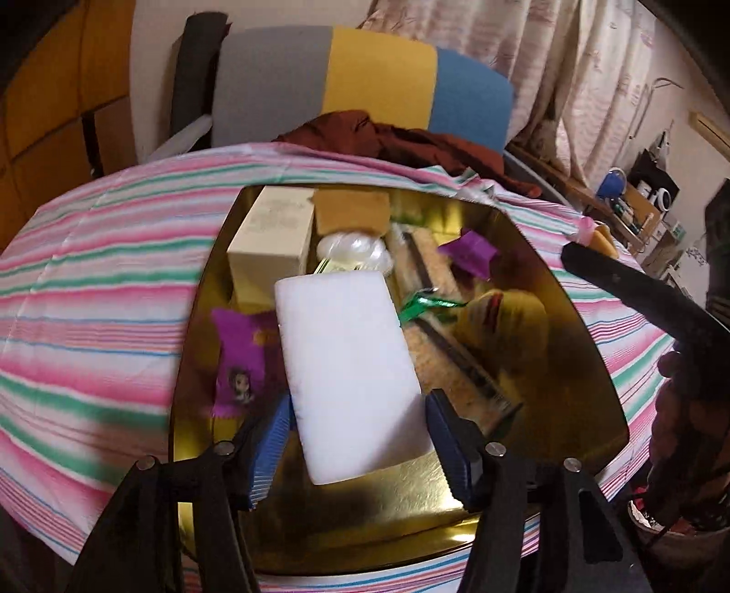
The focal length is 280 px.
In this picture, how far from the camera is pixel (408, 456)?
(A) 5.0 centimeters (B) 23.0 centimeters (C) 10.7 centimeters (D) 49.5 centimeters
C
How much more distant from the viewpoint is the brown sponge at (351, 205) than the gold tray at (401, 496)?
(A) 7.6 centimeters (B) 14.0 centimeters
A
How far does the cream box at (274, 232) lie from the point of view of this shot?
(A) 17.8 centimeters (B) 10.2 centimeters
A
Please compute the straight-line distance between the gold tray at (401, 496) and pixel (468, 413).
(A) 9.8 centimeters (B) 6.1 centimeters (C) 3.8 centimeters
B
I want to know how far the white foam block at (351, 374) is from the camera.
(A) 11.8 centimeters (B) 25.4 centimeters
A
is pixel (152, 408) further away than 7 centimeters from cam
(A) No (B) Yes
B
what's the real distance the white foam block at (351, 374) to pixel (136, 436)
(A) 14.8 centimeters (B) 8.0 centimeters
A
